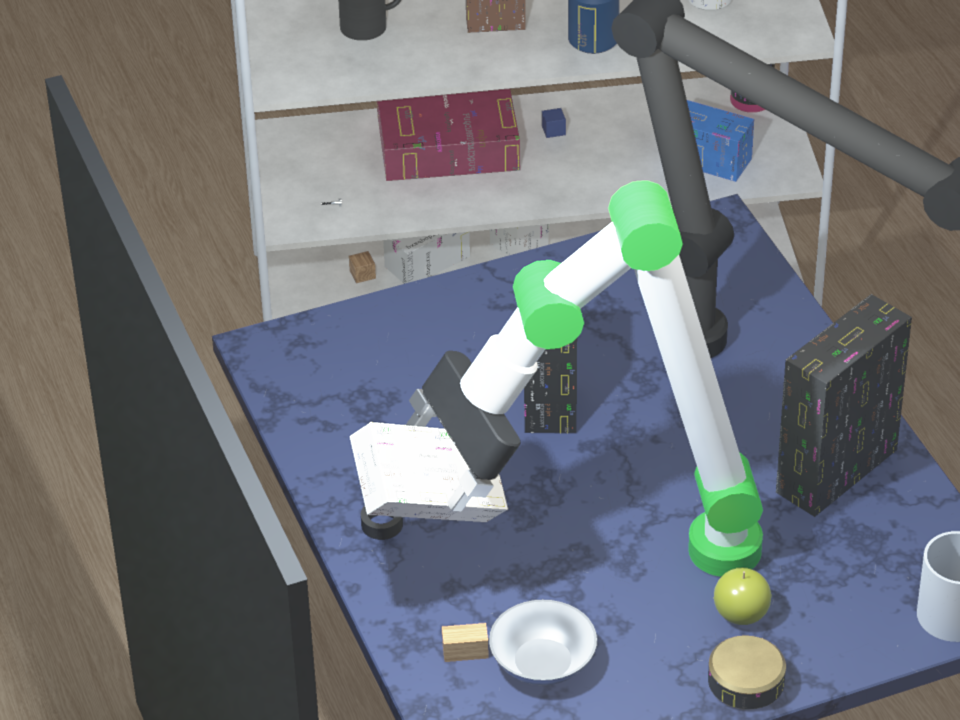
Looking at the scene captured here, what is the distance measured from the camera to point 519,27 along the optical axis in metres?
4.299

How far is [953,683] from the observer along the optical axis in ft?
13.292

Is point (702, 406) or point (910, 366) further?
point (910, 366)

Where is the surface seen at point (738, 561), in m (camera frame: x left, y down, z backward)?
(-0.296, 0.231, -3.308)

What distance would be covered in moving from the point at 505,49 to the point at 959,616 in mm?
1378

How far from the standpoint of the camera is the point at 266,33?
430.7 centimetres

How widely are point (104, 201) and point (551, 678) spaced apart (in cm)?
71.5

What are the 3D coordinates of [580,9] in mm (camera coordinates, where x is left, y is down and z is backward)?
(-146, -510, -4202)

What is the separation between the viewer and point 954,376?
4.519 m

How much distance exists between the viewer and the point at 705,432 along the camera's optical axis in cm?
318.6

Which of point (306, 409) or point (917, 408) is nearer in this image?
point (306, 409)

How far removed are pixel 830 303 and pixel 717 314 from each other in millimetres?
1074

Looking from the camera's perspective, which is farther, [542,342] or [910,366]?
[910,366]

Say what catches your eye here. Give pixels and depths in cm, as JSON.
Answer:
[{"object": "block", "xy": [465, 642], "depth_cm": 322.0}]

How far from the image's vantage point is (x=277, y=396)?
11.699ft

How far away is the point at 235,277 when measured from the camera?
472.4 centimetres

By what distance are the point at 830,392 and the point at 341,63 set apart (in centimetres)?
124.2

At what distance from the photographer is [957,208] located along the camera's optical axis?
3294 mm
